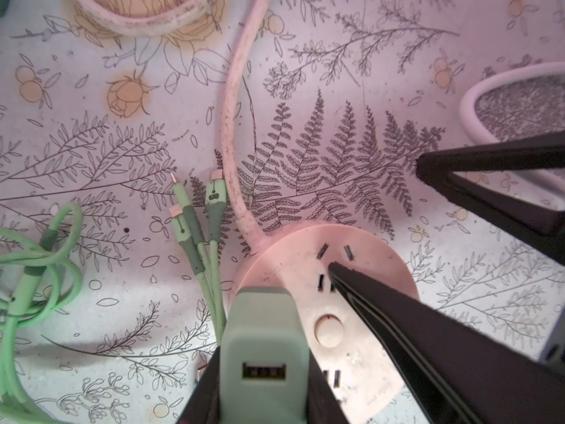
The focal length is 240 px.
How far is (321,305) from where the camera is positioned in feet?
0.361

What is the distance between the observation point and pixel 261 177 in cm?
13.5

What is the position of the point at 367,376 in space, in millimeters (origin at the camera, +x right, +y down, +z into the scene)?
(41, 75, 117)

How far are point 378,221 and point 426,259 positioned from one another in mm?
42

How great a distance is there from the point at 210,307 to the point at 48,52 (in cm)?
14.2

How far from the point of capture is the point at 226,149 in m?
0.127

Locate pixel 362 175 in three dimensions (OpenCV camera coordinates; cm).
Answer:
(4.7, -2.0, 14.7)

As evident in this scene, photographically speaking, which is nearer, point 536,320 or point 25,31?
point 25,31

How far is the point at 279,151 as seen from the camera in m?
0.136

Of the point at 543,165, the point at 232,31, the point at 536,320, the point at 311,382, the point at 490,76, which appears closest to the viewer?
the point at 311,382

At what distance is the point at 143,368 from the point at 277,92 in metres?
0.165

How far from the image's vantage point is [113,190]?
0.119m

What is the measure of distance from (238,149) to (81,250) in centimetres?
9.8

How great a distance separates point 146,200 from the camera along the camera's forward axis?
4.83 inches

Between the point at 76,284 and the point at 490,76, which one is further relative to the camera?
the point at 490,76

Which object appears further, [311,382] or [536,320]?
[536,320]

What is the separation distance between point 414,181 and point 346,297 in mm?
89

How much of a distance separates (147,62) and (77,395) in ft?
0.574

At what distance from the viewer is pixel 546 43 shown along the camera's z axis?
0.544ft

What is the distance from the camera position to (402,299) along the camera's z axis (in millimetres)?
83

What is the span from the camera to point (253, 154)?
13.3 cm

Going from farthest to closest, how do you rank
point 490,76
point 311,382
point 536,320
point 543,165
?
1. point 536,320
2. point 490,76
3. point 543,165
4. point 311,382

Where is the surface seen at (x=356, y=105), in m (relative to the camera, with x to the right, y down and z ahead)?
(0.042, -0.057, 0.143)
